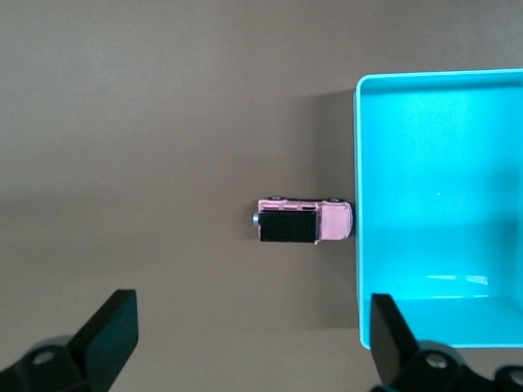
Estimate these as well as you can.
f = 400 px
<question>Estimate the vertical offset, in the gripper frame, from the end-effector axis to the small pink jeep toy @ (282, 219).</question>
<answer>down 2.4 in</answer>
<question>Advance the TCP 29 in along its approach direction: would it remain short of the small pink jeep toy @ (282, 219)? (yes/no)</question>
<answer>no</answer>
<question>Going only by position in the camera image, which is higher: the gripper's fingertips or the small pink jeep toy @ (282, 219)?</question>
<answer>the small pink jeep toy @ (282, 219)</answer>
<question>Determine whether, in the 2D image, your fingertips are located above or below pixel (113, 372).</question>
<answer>above</answer>
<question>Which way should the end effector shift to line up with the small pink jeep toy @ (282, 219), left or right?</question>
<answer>right</answer>
